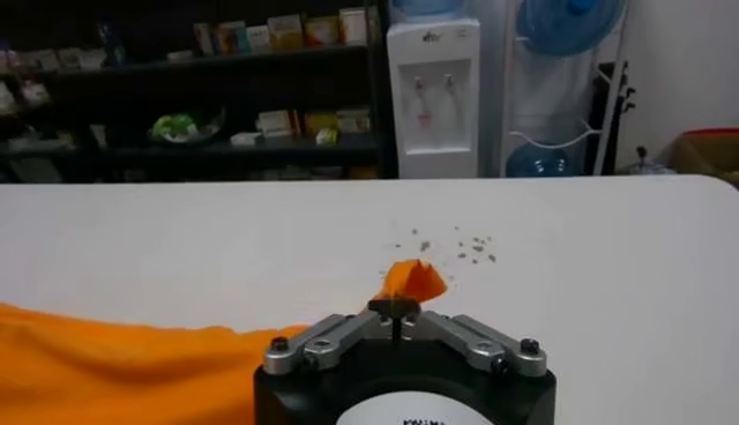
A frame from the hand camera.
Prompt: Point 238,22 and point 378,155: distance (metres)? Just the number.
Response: 0.84

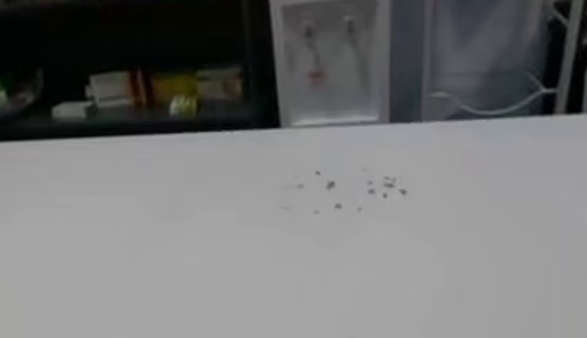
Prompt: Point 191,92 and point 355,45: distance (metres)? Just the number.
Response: 0.59

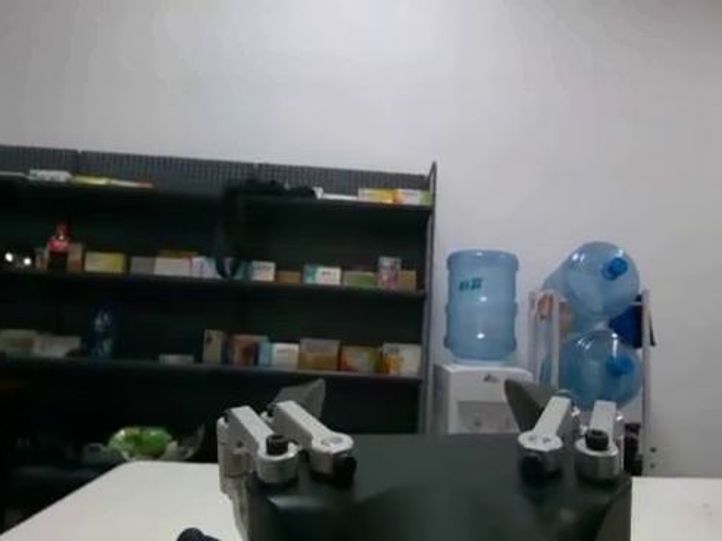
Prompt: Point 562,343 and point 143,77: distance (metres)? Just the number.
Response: 2.01

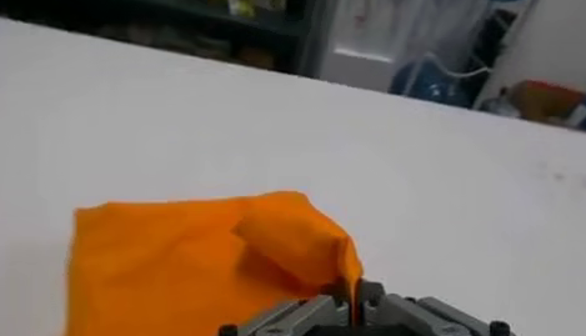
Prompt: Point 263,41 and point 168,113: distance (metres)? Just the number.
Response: 1.36

